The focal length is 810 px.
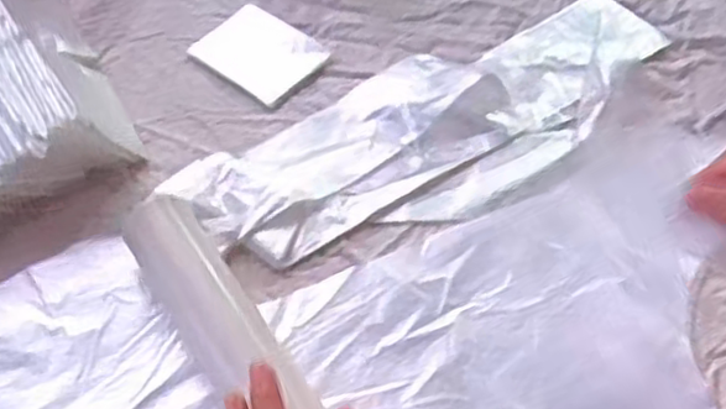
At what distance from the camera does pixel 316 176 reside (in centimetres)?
48.0

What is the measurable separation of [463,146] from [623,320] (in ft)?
0.461

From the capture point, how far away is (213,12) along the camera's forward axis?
59.1 cm

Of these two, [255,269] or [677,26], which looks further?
[677,26]

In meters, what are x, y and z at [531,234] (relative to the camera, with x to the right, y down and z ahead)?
(0.095, 0.017, 0.468)

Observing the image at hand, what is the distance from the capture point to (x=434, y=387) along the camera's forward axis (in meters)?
0.411

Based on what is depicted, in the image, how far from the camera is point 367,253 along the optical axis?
460mm

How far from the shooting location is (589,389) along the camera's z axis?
1.361 ft

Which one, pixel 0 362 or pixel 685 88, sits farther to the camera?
pixel 685 88

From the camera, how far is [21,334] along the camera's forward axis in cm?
42.0

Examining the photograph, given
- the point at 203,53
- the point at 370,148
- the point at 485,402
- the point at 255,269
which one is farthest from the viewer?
the point at 203,53

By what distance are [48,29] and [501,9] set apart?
0.317 metres

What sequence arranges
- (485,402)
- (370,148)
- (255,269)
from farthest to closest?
1. (370,148)
2. (255,269)
3. (485,402)

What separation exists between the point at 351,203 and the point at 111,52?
8.27 inches

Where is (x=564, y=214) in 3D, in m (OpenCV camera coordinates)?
(0.116, 0.006, 0.476)

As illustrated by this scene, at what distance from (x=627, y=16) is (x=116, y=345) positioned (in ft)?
1.352

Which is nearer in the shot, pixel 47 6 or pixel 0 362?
pixel 0 362

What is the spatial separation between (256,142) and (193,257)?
0.373ft

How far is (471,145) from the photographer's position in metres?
0.505

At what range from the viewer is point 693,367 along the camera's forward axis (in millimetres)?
421

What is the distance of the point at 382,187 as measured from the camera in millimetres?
487

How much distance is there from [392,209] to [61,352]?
0.667 feet

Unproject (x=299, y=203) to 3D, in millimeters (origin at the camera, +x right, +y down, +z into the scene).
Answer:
(-37, -1, 473)
